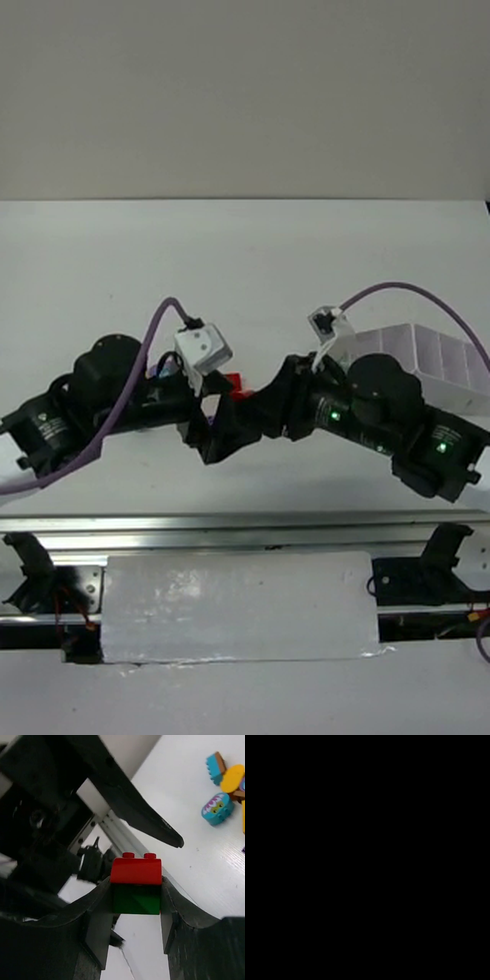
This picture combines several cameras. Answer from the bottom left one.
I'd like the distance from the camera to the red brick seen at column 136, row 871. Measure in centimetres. It's roughly 12.8 cm from the lens.
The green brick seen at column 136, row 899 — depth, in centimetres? That's 13.4 cm.
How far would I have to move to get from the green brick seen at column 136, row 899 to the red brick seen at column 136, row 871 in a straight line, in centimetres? That's roughly 2.1 cm.
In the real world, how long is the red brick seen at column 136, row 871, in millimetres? I'd guess 32 mm.
